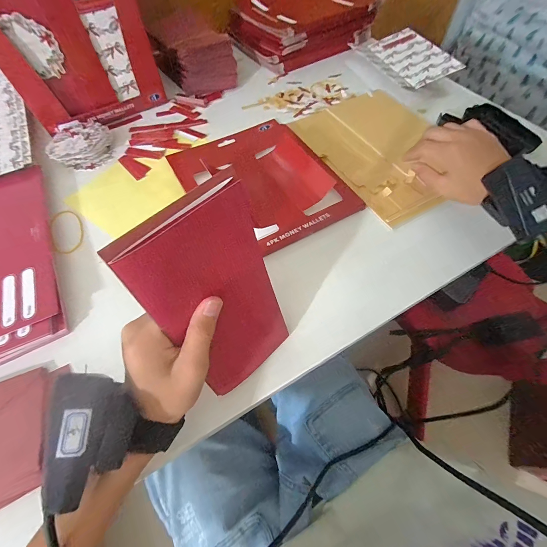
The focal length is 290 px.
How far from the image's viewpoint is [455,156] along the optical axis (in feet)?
1.014

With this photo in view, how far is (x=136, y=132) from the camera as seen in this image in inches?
18.66

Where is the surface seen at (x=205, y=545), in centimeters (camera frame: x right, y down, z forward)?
(-7.4, 29.5, 31.0)

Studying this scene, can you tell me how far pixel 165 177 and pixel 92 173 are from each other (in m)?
0.115

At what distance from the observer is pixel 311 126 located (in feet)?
1.539

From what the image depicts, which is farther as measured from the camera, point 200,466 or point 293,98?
point 293,98

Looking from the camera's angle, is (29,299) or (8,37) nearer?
(29,299)

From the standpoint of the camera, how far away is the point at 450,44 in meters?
1.145

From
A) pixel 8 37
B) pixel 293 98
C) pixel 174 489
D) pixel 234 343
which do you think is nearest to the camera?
pixel 234 343

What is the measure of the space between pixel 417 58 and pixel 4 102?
717mm

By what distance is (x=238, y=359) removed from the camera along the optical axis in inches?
10.23

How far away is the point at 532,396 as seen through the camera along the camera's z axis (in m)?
0.408

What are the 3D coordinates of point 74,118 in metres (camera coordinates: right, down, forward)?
(-0.317, -0.246, 0.454)

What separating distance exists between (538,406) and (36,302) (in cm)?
65.2

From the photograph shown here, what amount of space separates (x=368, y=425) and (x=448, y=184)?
311mm

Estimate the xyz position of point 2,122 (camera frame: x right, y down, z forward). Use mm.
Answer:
(-431, -239, 453)

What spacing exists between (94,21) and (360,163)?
0.416 metres

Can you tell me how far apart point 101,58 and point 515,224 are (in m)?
0.573

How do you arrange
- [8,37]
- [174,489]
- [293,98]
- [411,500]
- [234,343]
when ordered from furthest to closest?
[293,98], [8,37], [174,489], [411,500], [234,343]

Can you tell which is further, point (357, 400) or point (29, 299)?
point (357, 400)

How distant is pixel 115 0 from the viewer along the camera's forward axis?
0.388 m

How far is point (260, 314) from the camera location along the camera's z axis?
0.852 ft

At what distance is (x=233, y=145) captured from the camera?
0.450 meters
